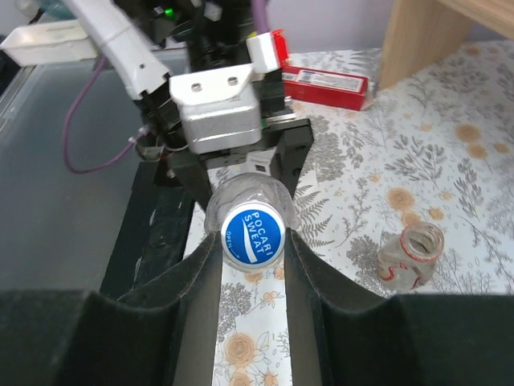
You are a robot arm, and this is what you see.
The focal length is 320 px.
Q: How far apart are the jaw tips and the blue cap at (253, 232), in cm?
A: 1.2 cm.
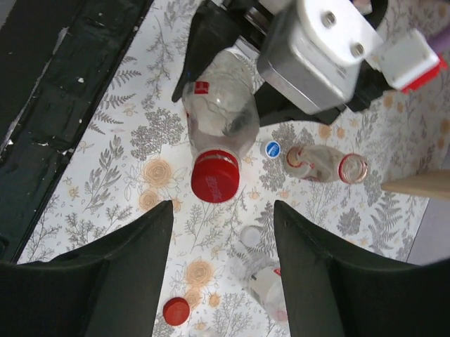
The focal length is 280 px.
Q: How far apart are the jaw tips and the blue cap at (273, 148), in cm?
A: 31.5 cm.
